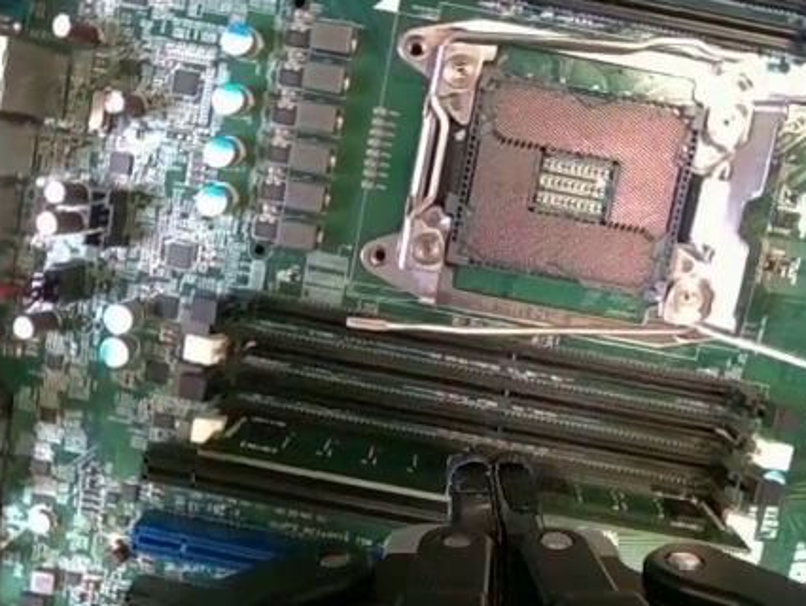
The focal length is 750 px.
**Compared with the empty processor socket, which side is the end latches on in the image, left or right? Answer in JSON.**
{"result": "right"}

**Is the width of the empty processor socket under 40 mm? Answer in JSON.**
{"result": false}

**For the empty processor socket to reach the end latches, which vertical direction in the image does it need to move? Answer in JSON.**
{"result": "down"}

